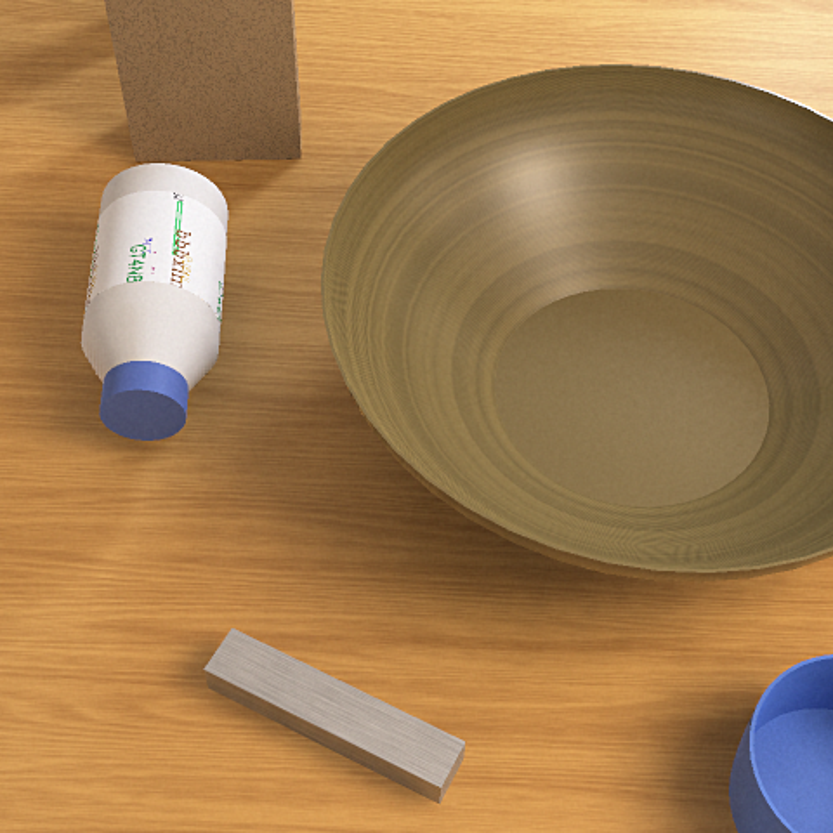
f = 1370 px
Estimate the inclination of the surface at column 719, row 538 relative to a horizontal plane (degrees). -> 36
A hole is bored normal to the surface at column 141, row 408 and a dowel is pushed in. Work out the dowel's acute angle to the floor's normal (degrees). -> 90
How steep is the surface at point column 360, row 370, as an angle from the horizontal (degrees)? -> 53
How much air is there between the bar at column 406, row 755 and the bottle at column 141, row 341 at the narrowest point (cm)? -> 8.2
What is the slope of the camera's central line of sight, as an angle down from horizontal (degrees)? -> 53
